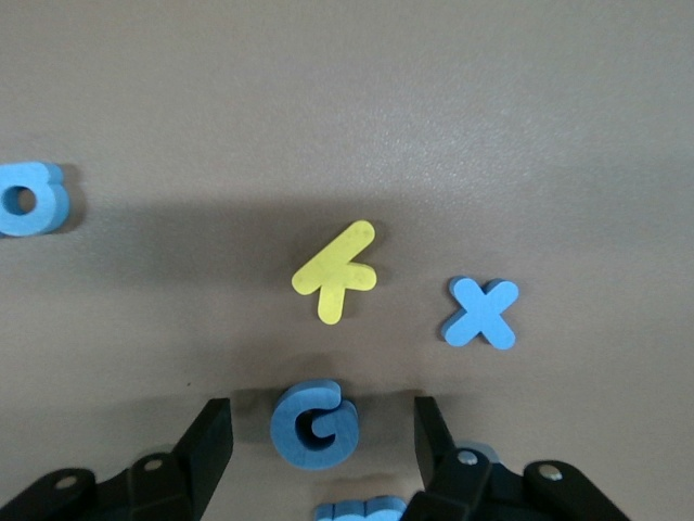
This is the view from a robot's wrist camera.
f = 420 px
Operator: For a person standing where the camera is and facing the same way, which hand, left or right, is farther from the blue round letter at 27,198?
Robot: right
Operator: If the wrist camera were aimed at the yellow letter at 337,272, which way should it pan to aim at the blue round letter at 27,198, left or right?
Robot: left
